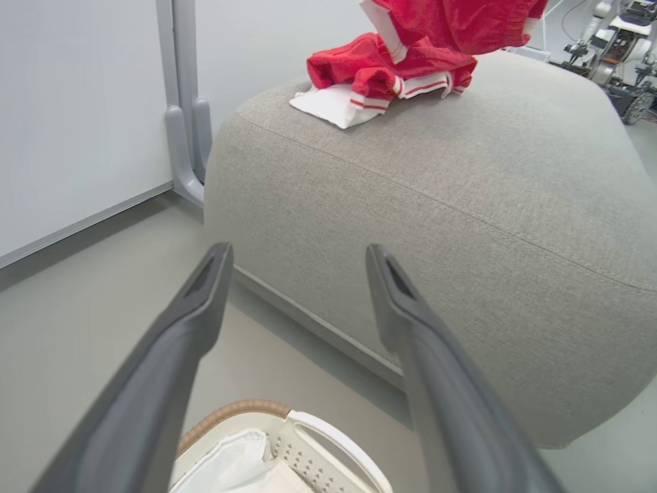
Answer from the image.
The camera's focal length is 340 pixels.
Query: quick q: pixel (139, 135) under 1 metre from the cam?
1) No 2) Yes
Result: 2
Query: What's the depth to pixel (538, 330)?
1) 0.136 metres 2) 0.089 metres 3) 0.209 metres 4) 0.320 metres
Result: 4
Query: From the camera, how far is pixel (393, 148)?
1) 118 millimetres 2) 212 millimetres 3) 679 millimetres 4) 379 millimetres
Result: 4
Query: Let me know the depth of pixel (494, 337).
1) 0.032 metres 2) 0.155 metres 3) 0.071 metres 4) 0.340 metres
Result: 4
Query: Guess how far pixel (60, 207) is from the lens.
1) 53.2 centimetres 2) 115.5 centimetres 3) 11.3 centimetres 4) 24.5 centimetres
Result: 1
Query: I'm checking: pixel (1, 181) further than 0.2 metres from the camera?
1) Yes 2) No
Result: 1
